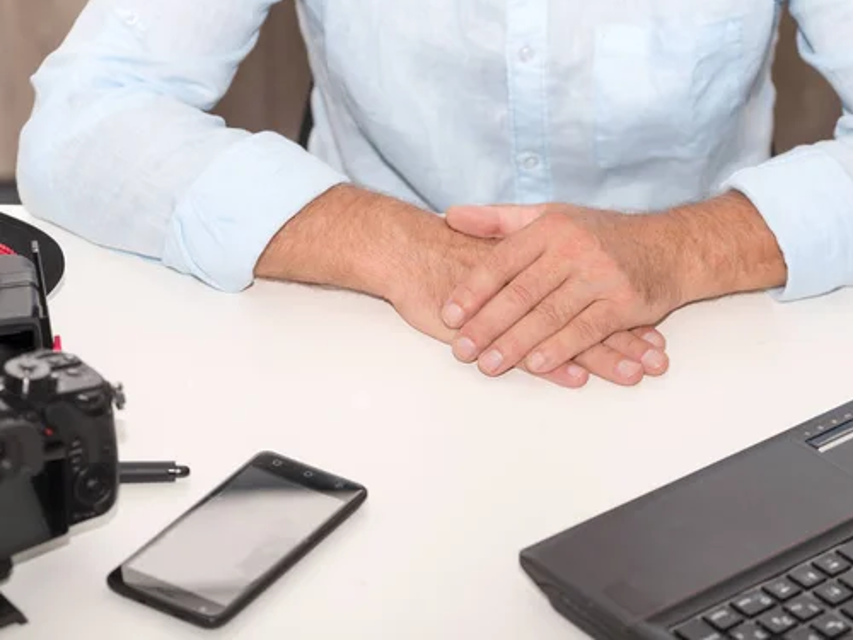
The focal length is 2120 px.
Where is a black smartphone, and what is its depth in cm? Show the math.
Position in the image: (237, 541)
Opposite edges: (135, 599), (347, 480)
Apparent span = √((347 − 135)² + (599 − 480)²) = 243 px
Physical span ≈ 11.5 cm
Distance from the camera = focal length × physical span ÷ apparent span = 2120 × 11.5 ÷ 243 = 100.3 cm
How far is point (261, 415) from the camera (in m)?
1.11
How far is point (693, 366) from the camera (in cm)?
117.1
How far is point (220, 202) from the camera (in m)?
1.27
